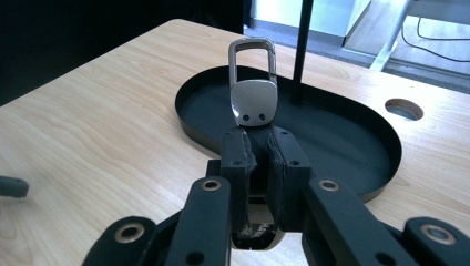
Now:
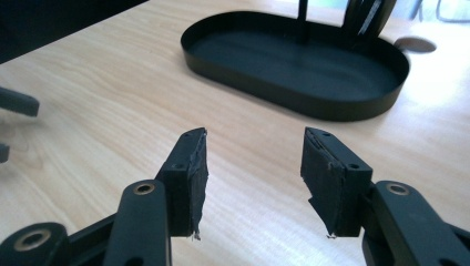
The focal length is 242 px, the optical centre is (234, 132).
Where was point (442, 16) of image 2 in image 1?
[421, 33]
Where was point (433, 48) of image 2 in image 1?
[420, 114]
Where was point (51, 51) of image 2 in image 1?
[37, 100]
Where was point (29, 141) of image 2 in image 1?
[16, 225]
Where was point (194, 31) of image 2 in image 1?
[188, 87]
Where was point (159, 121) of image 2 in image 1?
[155, 201]
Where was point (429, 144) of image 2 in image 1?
hidden
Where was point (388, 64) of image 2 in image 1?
[380, 137]
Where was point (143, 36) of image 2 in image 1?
[134, 84]
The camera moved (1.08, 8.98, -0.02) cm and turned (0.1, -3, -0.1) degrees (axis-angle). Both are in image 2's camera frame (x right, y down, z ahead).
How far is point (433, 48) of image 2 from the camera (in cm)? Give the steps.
Same point in image 1: (420, 114)
Lens distortion: small
Corrected for the turn = (420, 114) rotated by (-0.1, 3, 0.1) degrees = (441, 114)
Shift in y = 114 − 48 = 66 px
Pixels from centre = 114 − 132 = -18 px
Depth = (focal length × move down − pixels from centre × move ahead) / shift = (242 × 8.98 − (-18) × (-0.02)) / 66 = (2173.16 − 0.36) / 66 = 2172.8 / 66 = 32.9 cm
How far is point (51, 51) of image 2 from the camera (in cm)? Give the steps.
Same point in image 1: (37, 100)
Lens distortion: small
Corrected for the turn = (37, 100) rotated by (-0.1, 3, 0.1) degrees = (57, 101)
Shift in y = 101 − 51 = 50 px
Pixels from centre = 101 − 132 = -31 px
Depth = (focal length × move down − pixels from centre × move ahead) / shift = (242 × 8.98 − (-31) × (-0.02)) / 50 = (2173.16 − 0.62) / 50 = 2172.54 / 50 = 43.5 cm
